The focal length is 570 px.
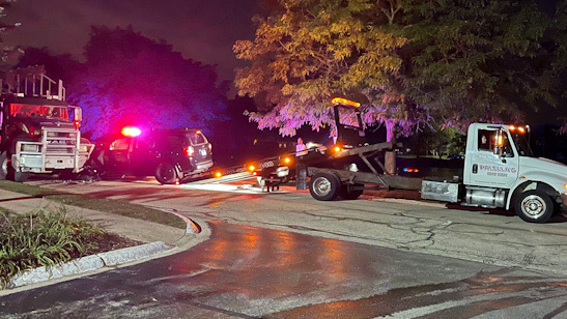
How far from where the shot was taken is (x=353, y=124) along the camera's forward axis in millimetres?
20223

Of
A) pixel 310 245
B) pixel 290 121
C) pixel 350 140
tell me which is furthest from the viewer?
pixel 290 121

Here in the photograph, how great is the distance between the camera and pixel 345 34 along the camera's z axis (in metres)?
17.5

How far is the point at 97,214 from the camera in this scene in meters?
11.3

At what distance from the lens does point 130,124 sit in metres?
33.2

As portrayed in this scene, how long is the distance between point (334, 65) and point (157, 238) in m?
11.6

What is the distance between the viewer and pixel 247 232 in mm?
10575

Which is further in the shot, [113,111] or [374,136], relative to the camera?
[374,136]

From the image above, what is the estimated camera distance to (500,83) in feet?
59.7

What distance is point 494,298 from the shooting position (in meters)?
6.47

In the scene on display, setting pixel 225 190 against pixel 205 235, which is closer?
pixel 205 235

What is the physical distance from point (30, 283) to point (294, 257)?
3630 millimetres

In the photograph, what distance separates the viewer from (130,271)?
7.23 m

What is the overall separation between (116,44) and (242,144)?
1704 cm

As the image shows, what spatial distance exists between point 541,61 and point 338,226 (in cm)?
1174

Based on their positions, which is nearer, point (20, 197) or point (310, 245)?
point (310, 245)

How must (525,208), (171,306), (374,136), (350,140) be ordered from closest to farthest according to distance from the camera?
(171,306), (525,208), (350,140), (374,136)

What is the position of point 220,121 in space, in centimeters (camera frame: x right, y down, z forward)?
(-495, -296, 4408)

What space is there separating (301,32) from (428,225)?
8037mm

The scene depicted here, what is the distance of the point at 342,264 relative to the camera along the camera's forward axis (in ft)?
26.2

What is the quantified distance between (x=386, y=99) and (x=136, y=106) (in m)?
19.4

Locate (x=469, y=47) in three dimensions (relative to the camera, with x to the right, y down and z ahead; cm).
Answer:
(563, -342, 1725)

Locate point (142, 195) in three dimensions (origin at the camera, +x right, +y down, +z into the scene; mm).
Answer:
(-4020, 1019, 16051)
